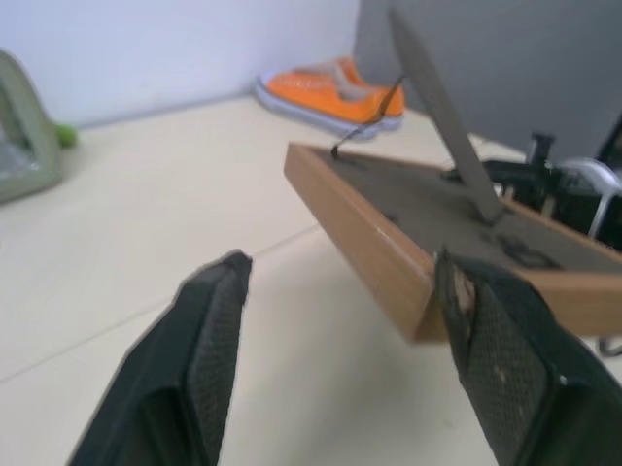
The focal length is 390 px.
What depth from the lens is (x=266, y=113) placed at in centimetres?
68.3

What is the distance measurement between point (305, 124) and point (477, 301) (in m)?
0.62

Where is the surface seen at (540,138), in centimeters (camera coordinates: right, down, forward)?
(14.9, -6.3, 24.6)

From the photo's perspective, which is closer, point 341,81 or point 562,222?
point 562,222

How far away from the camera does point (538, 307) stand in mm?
70

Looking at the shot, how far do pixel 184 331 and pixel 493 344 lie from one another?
0.06 metres

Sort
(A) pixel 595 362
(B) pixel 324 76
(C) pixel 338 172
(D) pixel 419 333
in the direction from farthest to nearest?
1. (B) pixel 324 76
2. (C) pixel 338 172
3. (D) pixel 419 333
4. (A) pixel 595 362

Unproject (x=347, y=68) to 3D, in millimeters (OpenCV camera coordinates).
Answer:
(68, -315, 723)

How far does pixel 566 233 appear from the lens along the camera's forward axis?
0.691 ft

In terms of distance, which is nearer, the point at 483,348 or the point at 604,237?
the point at 483,348

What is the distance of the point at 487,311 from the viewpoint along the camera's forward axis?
7.5 centimetres

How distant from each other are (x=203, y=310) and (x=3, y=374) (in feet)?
0.89

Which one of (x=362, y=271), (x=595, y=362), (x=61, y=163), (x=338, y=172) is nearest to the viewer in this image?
(x=595, y=362)

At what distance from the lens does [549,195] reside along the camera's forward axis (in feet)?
0.78

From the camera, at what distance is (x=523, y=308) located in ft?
0.23

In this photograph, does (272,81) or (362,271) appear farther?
(272,81)

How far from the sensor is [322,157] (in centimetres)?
21.5

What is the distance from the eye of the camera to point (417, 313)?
110 millimetres

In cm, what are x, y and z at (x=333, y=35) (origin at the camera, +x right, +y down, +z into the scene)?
(4.9, -43.7, 83.3)

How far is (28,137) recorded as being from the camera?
401mm

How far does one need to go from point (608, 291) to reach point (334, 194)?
0.11 m

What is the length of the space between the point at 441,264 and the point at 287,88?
662 mm

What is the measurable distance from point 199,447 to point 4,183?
453 millimetres
